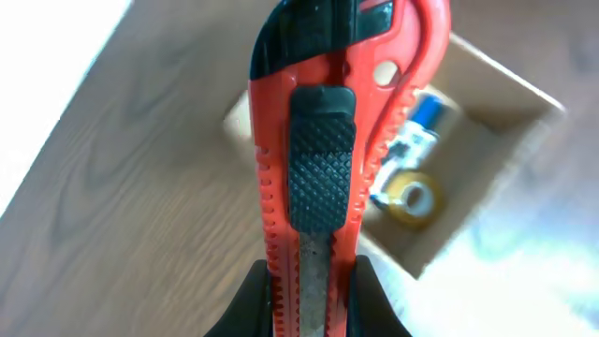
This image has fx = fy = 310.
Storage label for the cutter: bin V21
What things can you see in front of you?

A red utility knife, an open box with small items, a wooden surface and black gripper fingers

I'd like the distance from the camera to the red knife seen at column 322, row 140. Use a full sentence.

In this image, the depth of the red knife seen at column 322, row 140 is roughly 6.2 centimetres.

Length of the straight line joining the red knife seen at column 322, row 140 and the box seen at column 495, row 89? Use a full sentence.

Between the red knife seen at column 322, row 140 and the box seen at column 495, row 89, the distance is 28.4 centimetres.

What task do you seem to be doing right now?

Picking up or moving a box cutter

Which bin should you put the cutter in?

Bin V21

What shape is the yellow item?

It is round, like a ring.

